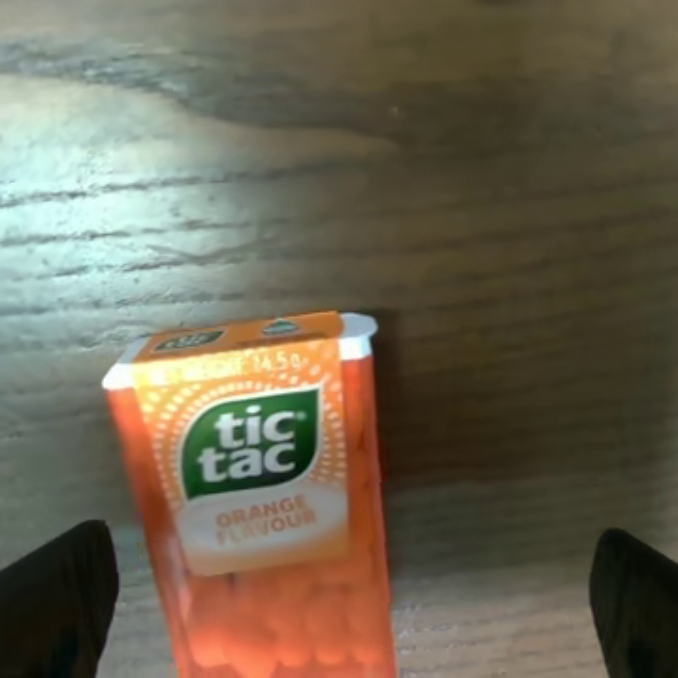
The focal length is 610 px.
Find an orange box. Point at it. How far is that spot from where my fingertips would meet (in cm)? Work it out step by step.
Where the fingertips would meet: at (342, 566), depth ≈ 9.6 cm
Orange box: at (243, 398), depth ≈ 8.5 cm
Ahead = object depth − fingertip depth = 8.5 − 9.6 = -1.1 cm
Right of the fingertips ≈ -1.4 cm
Down from the fingertips ≈ -2.8 cm
Distance = √(ahead² + right² + down²) = √((-1.1)² + (-1.4)² + (-2.8)²) = 3.3 cm
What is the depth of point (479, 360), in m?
0.105
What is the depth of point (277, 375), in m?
0.084
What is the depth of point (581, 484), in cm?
11.5
